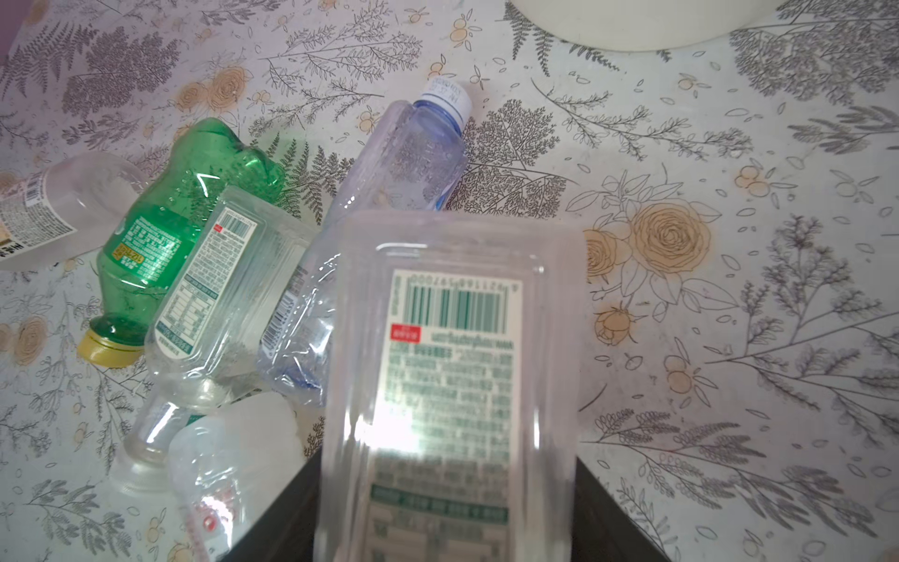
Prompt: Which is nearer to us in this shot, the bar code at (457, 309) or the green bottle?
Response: The bar code.

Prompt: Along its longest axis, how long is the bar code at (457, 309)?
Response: About 20 millimeters.

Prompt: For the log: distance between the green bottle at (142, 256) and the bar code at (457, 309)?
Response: About 217 millimeters.

